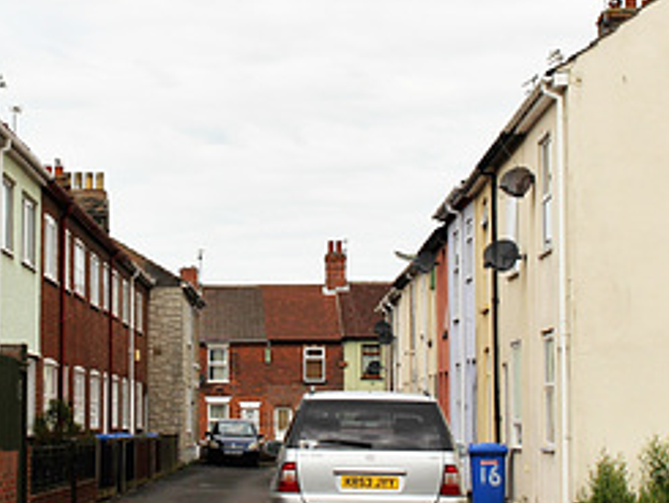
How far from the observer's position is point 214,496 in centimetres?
3594

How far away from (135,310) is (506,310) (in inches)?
1012

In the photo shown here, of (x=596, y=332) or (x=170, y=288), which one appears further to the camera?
(x=170, y=288)

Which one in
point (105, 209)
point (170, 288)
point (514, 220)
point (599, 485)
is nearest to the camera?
point (599, 485)

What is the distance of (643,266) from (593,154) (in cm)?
153

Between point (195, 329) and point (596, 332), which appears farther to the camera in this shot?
point (195, 329)

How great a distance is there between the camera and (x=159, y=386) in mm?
65077

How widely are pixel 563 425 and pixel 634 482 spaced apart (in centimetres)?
132

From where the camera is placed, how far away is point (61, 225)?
35461 mm

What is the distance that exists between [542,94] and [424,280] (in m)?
23.5

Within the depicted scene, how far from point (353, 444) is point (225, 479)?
101 ft

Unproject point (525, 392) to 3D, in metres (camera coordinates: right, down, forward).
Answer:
(2.84, 2.09, 25.75)

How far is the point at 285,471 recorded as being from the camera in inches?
649

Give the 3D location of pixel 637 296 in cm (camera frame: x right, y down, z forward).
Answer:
(379, 56, 2159)

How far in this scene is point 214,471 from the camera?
54.0m

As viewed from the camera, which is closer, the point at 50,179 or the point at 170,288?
the point at 50,179

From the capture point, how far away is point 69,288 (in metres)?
36.5

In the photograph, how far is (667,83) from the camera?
21765 millimetres

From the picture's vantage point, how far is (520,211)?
2587 centimetres

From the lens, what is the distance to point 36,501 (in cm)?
2384

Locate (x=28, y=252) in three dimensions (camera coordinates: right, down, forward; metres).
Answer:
(-5.65, 0.03, 31.33)

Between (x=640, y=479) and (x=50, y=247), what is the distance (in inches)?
650

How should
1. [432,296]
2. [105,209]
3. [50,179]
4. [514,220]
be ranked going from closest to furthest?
[514,220] < [50,179] < [432,296] < [105,209]
